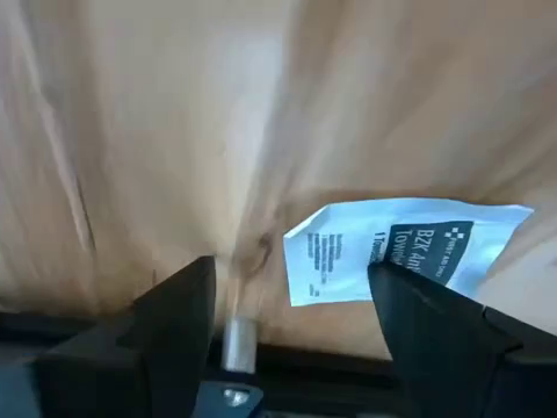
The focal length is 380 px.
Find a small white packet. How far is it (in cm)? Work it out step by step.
Location: (442, 237)
Edges: (285, 255), (506, 243)
Apparent size = √((506 − 285)² + (255 − 243)²) = 221 px
Real size ≈ 5.8 cm
Depth = focal length × real size ÷ apparent size = 380 × 5.8 ÷ 221 = 10.0 cm
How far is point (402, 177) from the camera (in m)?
0.082
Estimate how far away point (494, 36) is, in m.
0.060
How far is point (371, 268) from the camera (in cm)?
10.5
